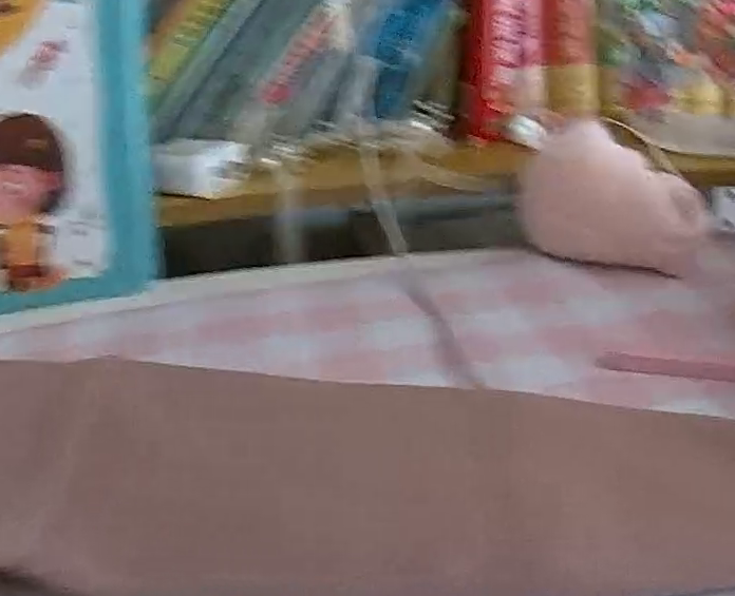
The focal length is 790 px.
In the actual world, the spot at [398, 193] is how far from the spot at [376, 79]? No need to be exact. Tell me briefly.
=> The spot at [376, 79] lies at a distance from the spot at [398, 193] of about 10 cm.
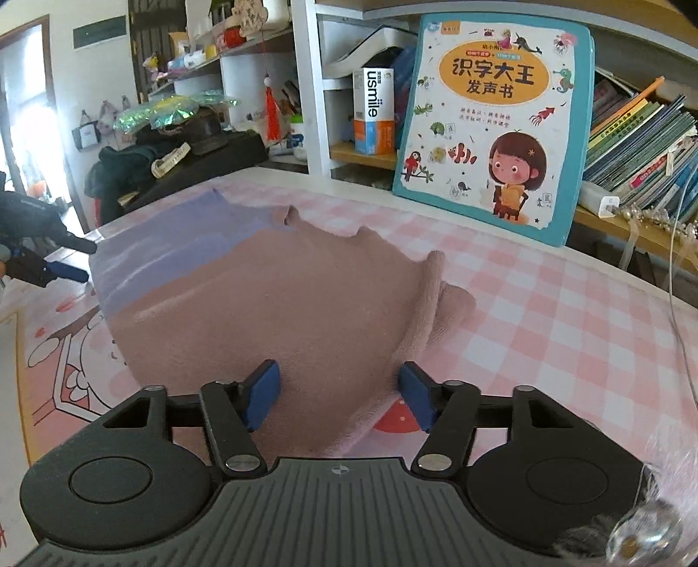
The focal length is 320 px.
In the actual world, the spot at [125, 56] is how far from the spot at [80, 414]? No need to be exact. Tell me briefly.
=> The spot at [80, 414] lies at a distance from the spot at [125, 56] of about 288 cm.
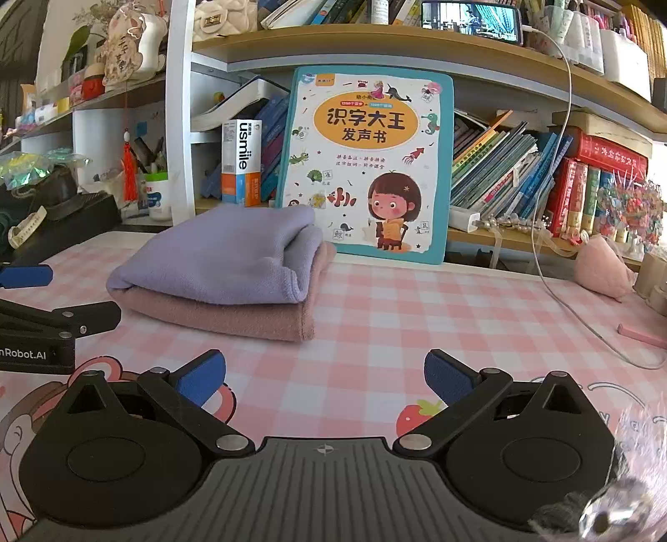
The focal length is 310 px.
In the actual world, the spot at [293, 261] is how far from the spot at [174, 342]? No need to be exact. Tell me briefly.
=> The spot at [174, 342] lies at a distance from the spot at [293, 261] of about 12 cm.
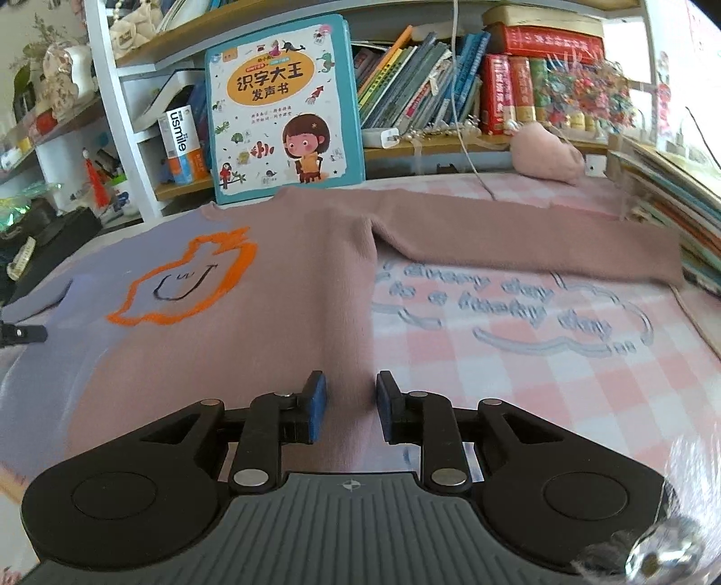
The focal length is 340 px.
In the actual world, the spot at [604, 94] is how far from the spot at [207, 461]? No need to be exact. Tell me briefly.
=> The spot at [207, 461] lies at a distance from the spot at [604, 94] of about 64 cm.
